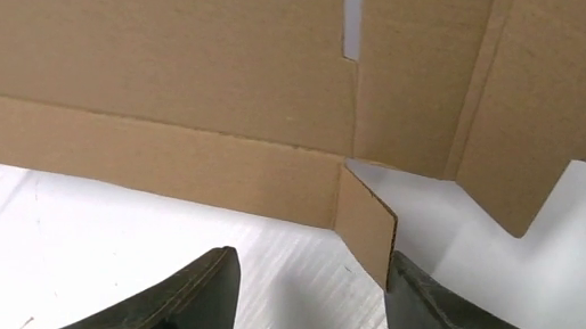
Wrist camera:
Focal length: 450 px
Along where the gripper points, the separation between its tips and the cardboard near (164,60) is 4.2 cm.
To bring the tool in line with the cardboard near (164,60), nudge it left.
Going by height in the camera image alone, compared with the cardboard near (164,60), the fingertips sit lower.
